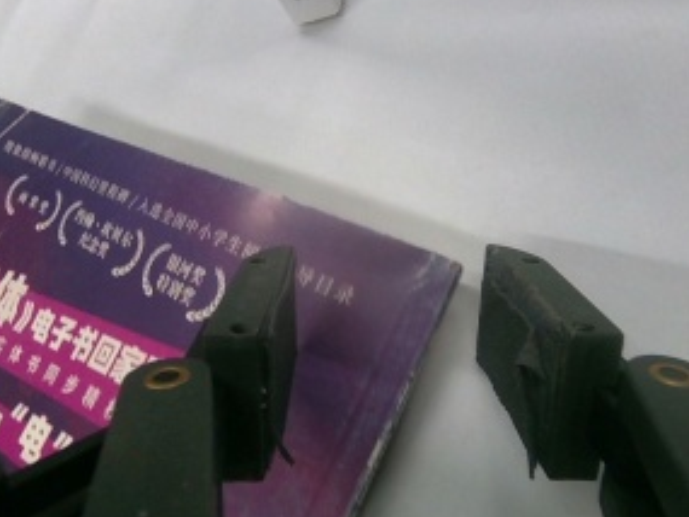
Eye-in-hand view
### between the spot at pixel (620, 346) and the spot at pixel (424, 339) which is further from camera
The spot at pixel (424, 339).

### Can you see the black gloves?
No.

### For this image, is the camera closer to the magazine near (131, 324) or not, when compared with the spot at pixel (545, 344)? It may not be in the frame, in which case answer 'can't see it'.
No.

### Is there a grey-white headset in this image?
No.

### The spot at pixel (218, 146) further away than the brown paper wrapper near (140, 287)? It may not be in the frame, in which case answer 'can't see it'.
can't see it

